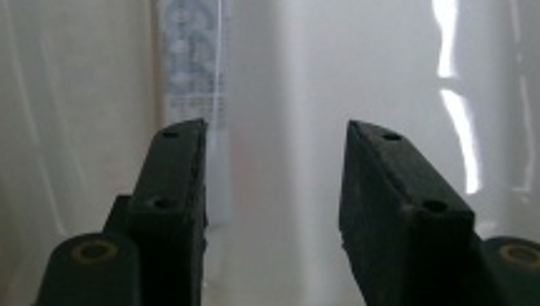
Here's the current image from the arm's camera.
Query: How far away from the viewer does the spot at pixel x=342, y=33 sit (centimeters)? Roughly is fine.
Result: About 19 cm.
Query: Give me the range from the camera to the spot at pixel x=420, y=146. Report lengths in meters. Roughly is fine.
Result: Looks like 0.20 m.
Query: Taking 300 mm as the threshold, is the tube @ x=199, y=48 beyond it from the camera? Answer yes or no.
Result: no
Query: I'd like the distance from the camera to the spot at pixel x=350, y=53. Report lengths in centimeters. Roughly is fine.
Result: Close to 19 cm.
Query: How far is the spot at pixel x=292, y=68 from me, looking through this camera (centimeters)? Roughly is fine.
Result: 19 cm, roughly.
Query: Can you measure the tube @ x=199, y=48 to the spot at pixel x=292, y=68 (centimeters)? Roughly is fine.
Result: ~3 cm
